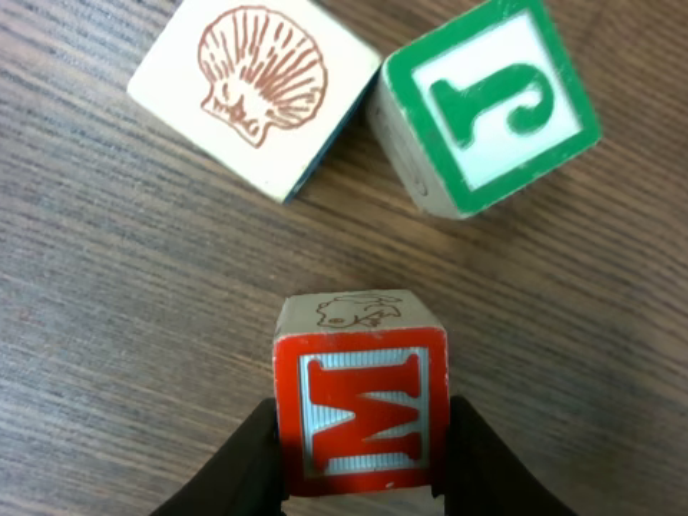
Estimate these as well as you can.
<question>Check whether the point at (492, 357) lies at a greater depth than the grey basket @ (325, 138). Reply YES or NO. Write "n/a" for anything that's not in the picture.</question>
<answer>n/a</answer>
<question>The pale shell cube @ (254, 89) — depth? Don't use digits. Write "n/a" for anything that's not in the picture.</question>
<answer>eight centimetres</answer>
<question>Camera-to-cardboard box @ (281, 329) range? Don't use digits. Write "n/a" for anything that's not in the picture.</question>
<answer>n/a</answer>
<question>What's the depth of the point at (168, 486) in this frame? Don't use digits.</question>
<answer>eleven centimetres</answer>
